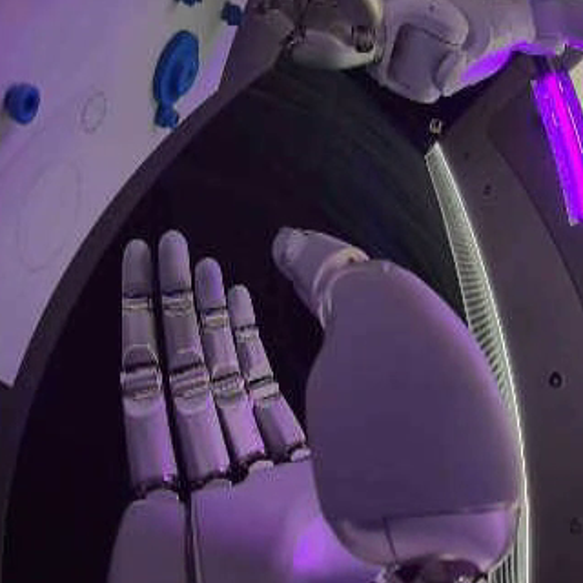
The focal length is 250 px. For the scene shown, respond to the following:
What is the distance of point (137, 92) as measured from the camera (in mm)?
169

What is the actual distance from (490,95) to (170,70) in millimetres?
2807

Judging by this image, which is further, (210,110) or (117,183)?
(210,110)

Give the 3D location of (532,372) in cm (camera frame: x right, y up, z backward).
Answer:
(134.9, -33.8, -92.1)

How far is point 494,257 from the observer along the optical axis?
4.469 feet

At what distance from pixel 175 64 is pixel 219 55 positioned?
0.136 metres

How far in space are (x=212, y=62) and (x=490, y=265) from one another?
6.156 ft

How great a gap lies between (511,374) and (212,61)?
170.4cm

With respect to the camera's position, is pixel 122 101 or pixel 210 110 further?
pixel 210 110

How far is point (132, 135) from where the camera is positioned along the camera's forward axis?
0.641 ft

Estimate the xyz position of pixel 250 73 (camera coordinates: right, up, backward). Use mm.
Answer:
(-106, 420, -510)

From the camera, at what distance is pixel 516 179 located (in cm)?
127.9

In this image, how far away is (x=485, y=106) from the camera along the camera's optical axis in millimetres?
1669

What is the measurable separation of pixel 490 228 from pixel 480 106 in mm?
1203

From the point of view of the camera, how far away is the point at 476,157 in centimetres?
172.2

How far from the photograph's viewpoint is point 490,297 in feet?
4.263

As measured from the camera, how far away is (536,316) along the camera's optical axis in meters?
0.983

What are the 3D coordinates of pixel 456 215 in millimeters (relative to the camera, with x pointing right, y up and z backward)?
(1404, 554, -1791)

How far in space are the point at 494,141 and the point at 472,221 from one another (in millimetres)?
663

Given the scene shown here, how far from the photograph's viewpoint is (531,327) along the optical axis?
100.2cm
